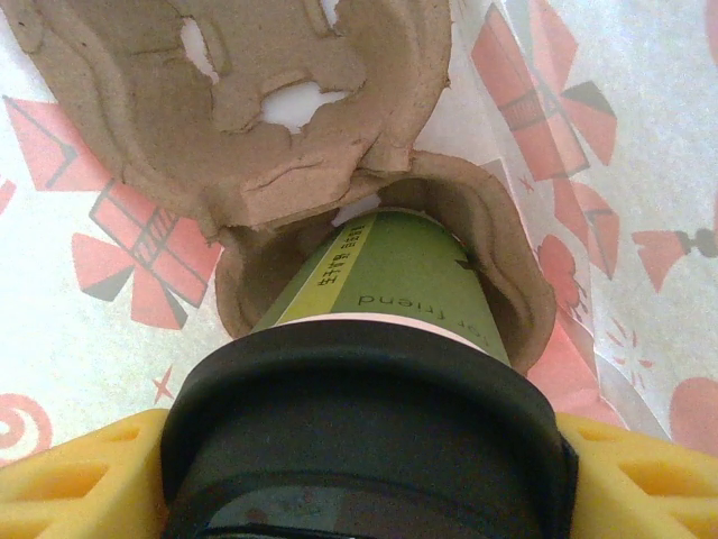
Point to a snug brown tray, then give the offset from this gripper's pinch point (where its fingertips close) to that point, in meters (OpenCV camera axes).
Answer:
[168,135], offset (-0.069, -0.085, 0.068)

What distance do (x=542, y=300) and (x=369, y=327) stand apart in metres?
0.11

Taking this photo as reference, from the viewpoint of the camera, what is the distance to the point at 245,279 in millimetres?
174

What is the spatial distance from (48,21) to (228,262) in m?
0.09

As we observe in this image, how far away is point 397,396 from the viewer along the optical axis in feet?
0.23

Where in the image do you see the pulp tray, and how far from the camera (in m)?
(135, 112), 0.153 m

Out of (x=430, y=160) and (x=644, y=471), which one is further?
(x=430, y=160)

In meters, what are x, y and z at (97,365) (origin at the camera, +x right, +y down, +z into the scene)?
(-0.117, 0.043, 0.199)

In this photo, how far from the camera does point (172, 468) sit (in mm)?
80

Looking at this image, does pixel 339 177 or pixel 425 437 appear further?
pixel 339 177

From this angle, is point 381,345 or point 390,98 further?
point 390,98

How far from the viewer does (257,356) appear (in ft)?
0.24

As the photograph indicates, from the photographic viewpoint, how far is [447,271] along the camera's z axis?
0.13 m

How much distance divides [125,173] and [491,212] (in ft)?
0.44

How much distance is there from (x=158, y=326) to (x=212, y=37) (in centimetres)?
12.0

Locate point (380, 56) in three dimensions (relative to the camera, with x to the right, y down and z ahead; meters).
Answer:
(0.009, -0.073, 0.150)

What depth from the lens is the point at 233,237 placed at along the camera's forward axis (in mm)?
166

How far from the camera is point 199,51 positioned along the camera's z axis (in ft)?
0.53

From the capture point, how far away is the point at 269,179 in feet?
0.50

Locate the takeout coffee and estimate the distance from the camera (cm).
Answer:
(393, 281), 11.0 cm
